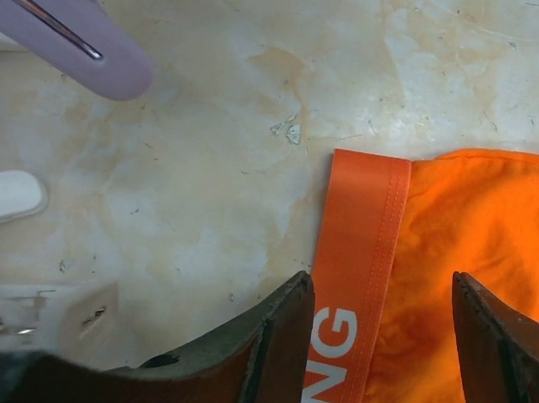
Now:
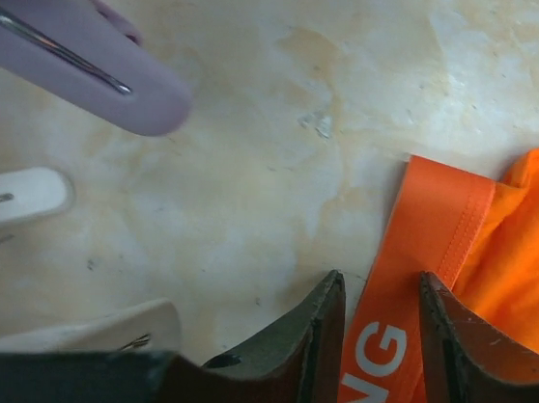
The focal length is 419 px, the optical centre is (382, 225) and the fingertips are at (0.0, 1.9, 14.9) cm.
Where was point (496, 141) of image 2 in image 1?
[447, 147]
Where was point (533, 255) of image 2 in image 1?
[475, 246]
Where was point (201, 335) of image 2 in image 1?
[174, 331]
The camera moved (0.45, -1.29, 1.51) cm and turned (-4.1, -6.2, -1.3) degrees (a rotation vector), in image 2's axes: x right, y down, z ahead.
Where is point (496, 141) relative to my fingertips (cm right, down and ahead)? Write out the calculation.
Same point in image 1: (447, 147)
Lens distortion: small
Without the rotation = (447, 147) rotated by (4.1, 6.2, 1.3) degrees = (498, 115)
Shift in y = 115 - 141 = -26 px
Pixels from centre = 115 - 225 = -110 px
Depth = (focal length * move down - pixels from centre * move ahead) / shift = (419 * (-1.29) - (-110) * 1.51) / (-26) = (-540.51 - (-166.1)) / (-26) = -374.41 / (-26) = 14.4 cm
Right of the camera = (x - centre x) * depth / focal length = (496 - 382) * 14.4 / 419 = 3.9 cm
Down from the camera = (y - centre y) * depth / focal length = (141 - 225) * 14.4 / 419 = -2.9 cm
From the fingertips = (right, down, depth) - fingertips = (3.9, -2.9, 14.4) - (0.0, 1.9, 14.9) = (3.9, -4.8, -0.5) cm
Would the fingertips close on that exact spot? no
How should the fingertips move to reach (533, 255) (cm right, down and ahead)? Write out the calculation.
Same point in image 1: (475, 246)
Lens distortion: small
Without the rotation = (475, 246) rotated by (4.1, 6.2, 1.3) degrees = (524, 219)
Shift in y = 219 - 255 = -36 px
Pixels from centre = 219 - 225 = -6 px
Depth = (focal length * move down - pixels from centre * move ahead) / shift = (419 * (-1.29) - (-6) * 1.51) / (-36) = (-540.51 - (-9.06)) / (-36) = -531.45 / (-36) = 14.8 cm
Right of the camera = (x - centre x) * depth / focal length = (533 - 382) * 14.8 / 419 = 5.3 cm
Down from the camera = (y - centre y) * depth / focal length = (255 - 225) * 14.8 / 419 = 1.1 cm
From the fingertips = (right, down, depth) - fingertips = (5.3, 1.1, 14.8) - (0.0, 1.9, 14.9) = (5.3, -0.8, -0.1) cm
Would the fingertips close on that exact spot? no
